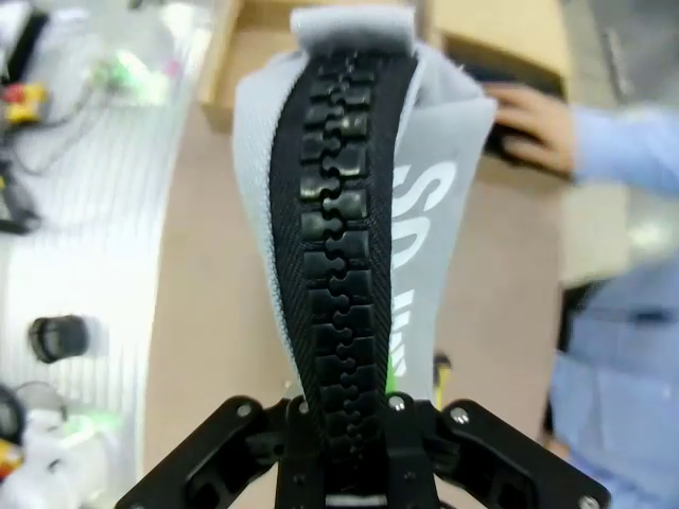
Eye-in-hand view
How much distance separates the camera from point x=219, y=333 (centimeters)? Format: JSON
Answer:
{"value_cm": 49.1}
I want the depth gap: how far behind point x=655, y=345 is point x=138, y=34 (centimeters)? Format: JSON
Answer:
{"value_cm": 22.0}
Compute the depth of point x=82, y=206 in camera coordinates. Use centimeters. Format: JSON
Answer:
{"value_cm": 61.6}
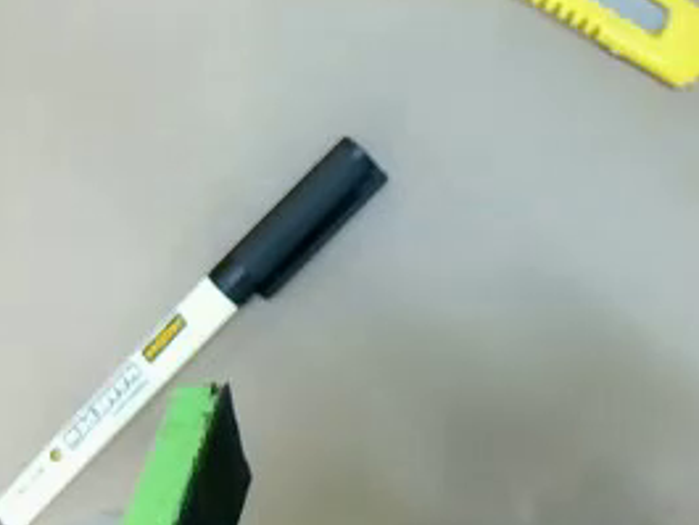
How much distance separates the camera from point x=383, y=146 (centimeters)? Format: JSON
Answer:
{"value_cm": 24.6}
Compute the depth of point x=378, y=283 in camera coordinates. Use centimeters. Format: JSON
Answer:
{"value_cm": 24.7}
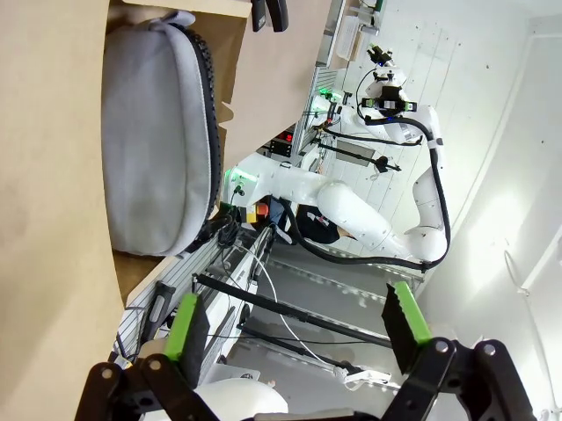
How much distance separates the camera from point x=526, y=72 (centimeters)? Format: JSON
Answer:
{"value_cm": 248.1}
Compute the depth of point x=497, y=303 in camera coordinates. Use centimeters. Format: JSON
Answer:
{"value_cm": 219.1}
